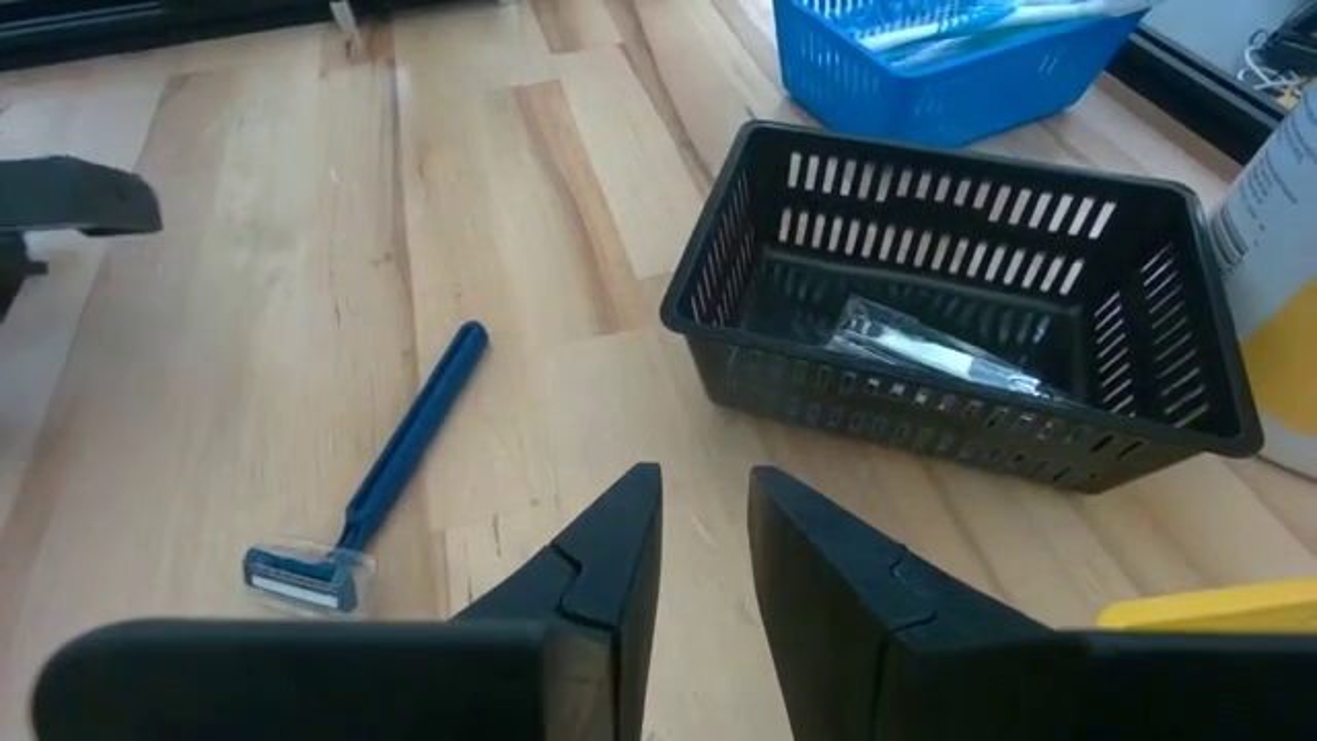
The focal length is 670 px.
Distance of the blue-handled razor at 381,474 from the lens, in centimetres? Estimated at 22.0cm.
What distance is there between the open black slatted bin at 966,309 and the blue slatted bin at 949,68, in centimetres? About 10.6cm, straight-line.
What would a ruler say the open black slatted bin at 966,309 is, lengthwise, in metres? 0.156m.
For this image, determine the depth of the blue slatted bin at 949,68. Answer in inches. Approximately 11.0in.
